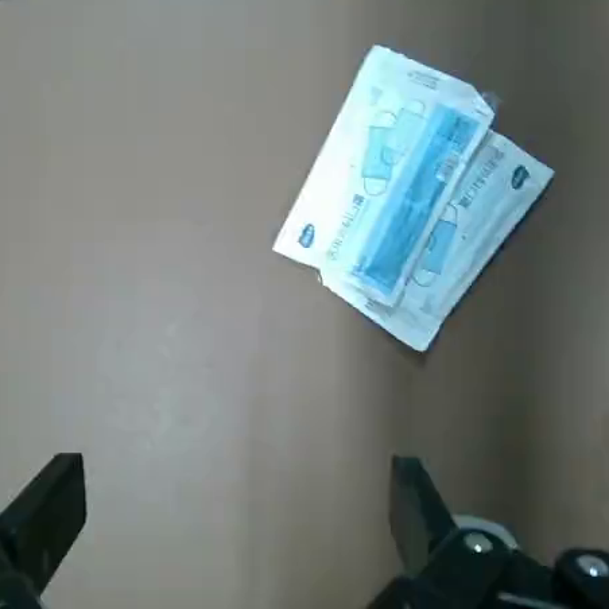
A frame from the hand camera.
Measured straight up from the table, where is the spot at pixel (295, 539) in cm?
0.0
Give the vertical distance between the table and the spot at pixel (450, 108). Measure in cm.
1.7
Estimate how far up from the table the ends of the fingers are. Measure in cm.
43.3
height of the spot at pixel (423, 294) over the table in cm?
1.8
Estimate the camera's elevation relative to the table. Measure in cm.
58.4
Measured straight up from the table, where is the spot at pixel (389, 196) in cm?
2.3
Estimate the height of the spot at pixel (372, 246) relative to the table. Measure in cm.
2.4
